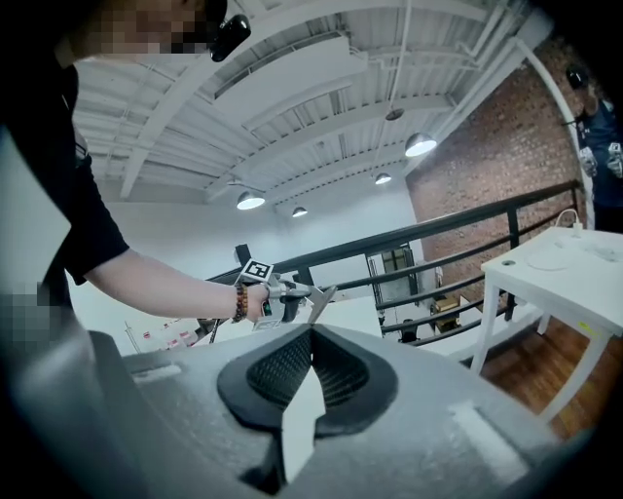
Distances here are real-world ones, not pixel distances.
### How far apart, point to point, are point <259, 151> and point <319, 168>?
7.1 ft

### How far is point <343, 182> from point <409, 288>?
18.6 ft

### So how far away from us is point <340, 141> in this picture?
9.7 ft

